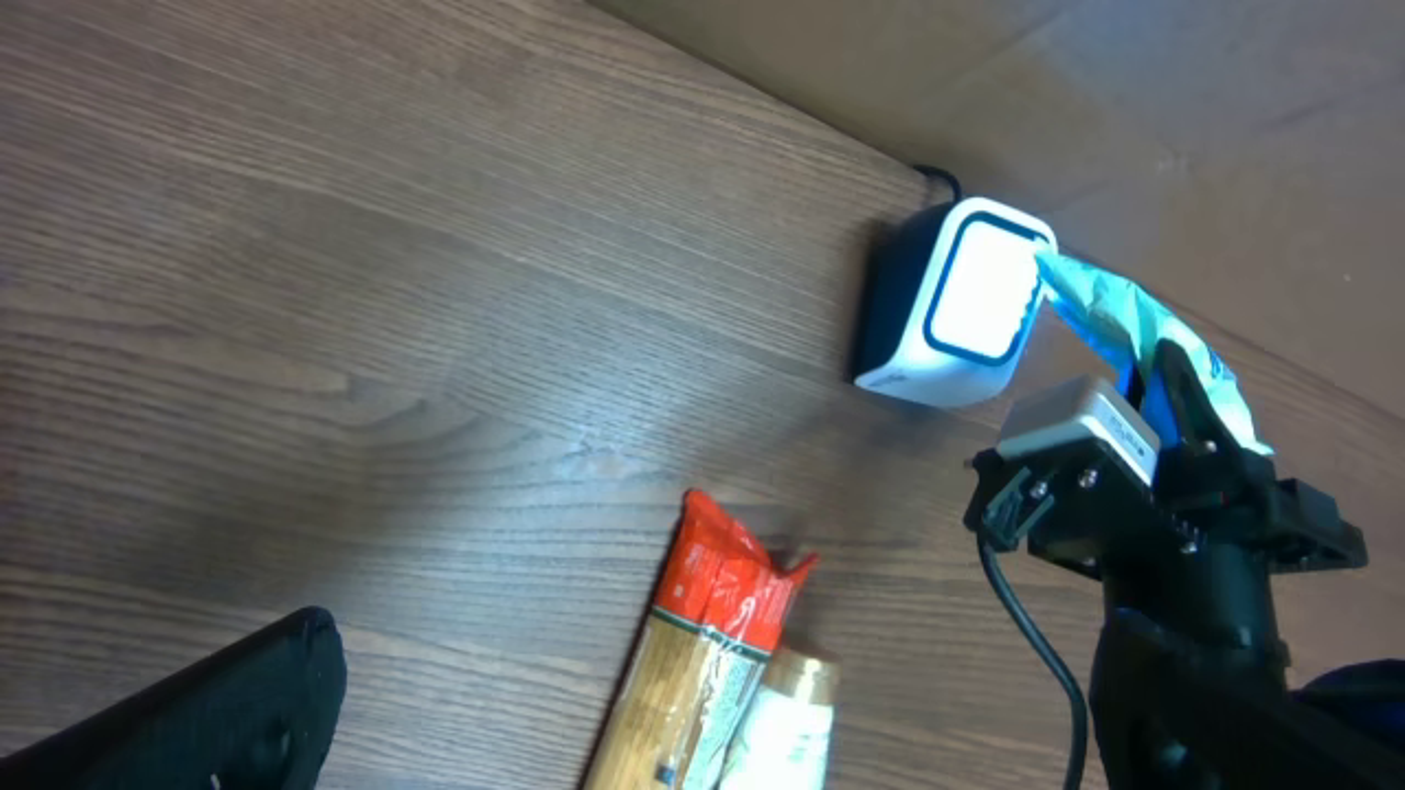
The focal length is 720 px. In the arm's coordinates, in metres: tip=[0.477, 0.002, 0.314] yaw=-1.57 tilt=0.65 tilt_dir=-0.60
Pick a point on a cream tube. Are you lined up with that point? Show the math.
Cream tube: at (778, 758)
Spot straight below the gripper: (468, 493)
Error right in the image ≈ 0.167 m
Error up in the image ≈ -0.148 m
Image right, in the arm's axes = (cos(yaw), sin(yaw)) = (cos(-1.57), sin(-1.57)) = (0.001, -1.000)
Image up, in the arm's axes = (-sin(yaw), cos(yaw)) = (1.000, 0.001)
Move = error right * image right + error up * image up = 0.167 * (0.001, -1.000) + (-0.148) * (1.000, 0.001) = (-0.148, -0.167) m
Goal = tip + move = (0.477, 0.002) + (-0.148, -0.167) = (0.329, -0.165) m
Length of the move = sqrt((-0.148)^2 + (-0.167)^2) = 0.223 m
Lined up (within 0.02 m)? 0.223 >= 0.02, so no
